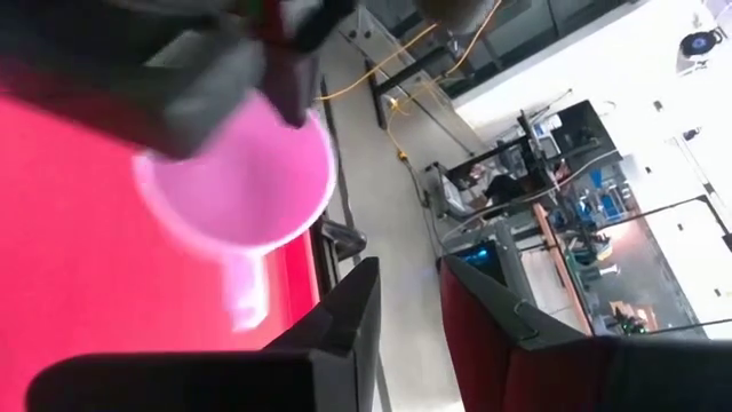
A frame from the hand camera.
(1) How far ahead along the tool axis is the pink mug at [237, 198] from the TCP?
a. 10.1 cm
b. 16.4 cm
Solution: a
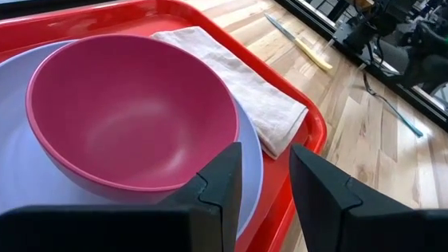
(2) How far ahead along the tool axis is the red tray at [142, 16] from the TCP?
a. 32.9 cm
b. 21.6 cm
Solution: a
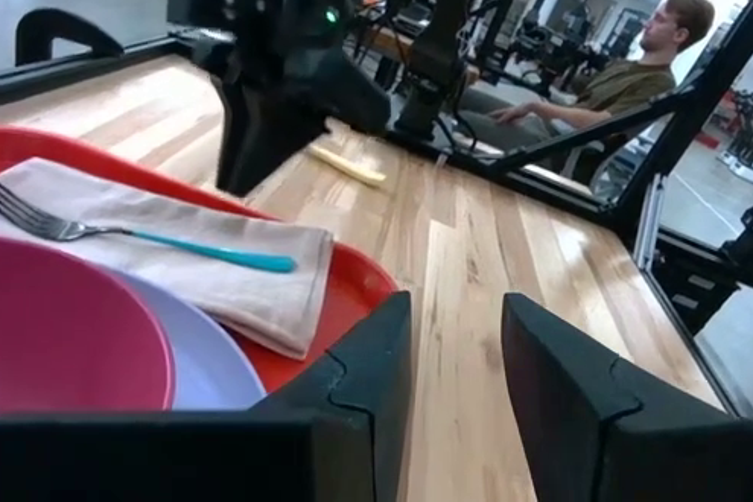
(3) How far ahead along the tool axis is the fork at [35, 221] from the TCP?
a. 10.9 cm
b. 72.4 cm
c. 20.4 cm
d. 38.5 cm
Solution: c
